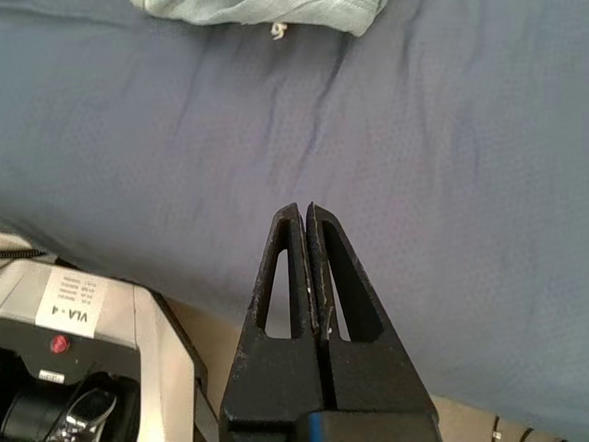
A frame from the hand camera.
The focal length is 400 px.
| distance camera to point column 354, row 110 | 39 cm |
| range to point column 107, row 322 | 70 cm |
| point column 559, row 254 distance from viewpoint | 38 cm |
